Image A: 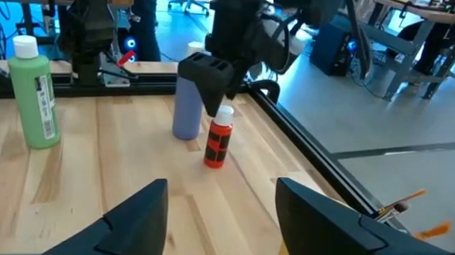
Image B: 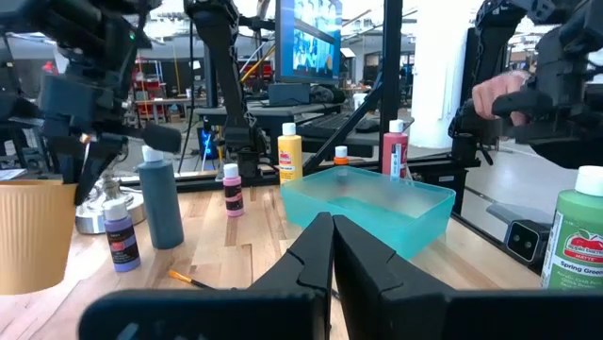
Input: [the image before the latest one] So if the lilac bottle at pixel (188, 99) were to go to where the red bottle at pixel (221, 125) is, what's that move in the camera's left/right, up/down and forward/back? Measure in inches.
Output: Right by 2.0 in, down by 1.8 in, back by 1.9 in.
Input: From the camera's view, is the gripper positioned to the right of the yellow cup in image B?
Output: Yes.
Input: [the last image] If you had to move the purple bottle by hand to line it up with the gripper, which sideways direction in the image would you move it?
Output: Right.
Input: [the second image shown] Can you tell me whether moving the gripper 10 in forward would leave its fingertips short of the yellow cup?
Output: No.
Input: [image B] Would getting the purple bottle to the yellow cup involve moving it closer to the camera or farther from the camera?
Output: Closer.
